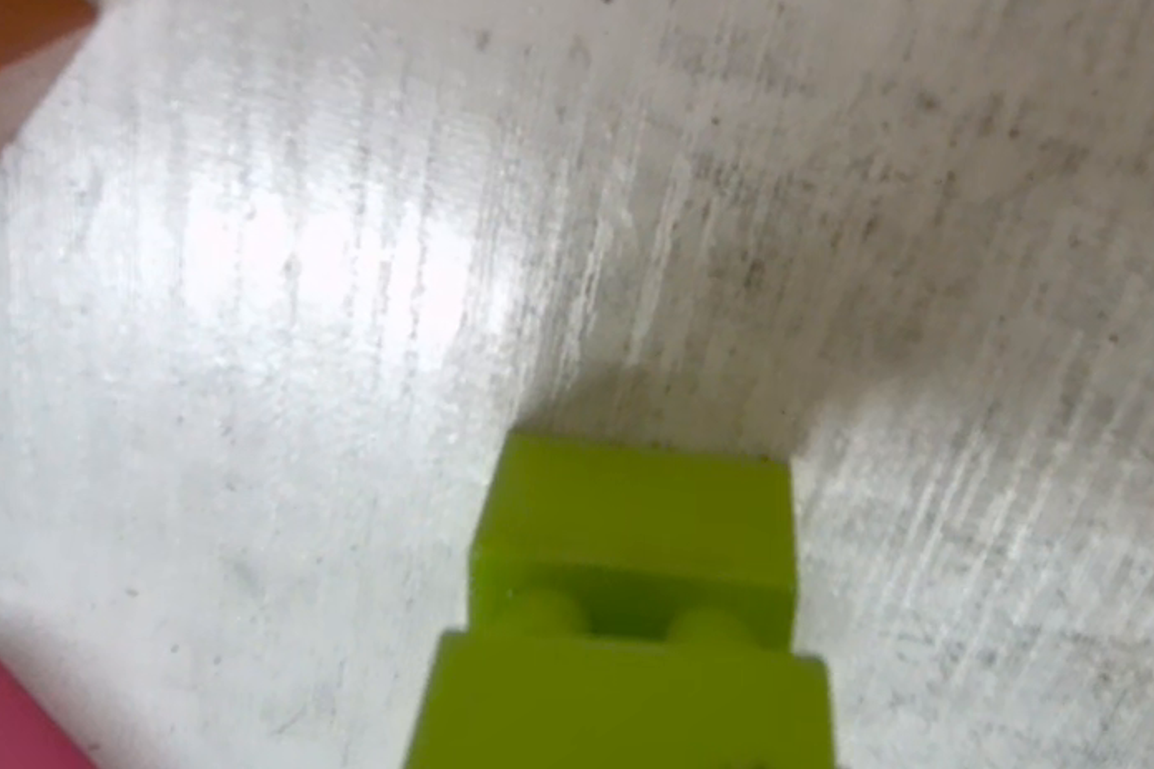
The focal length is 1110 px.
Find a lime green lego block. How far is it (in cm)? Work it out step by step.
Position in the image: (649, 534)
Endpoints: (477, 527), (795, 552)
Size in the image = √((795 - 477)² + (552 - 527)²) = 319 px
True size ≈ 3.1 cm
Distance = focal length × true size / size in the image = 1110 × 3.1 / 319 = 10.8 cm
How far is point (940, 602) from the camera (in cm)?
12.9
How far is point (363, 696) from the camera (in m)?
0.139
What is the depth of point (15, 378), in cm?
12.5
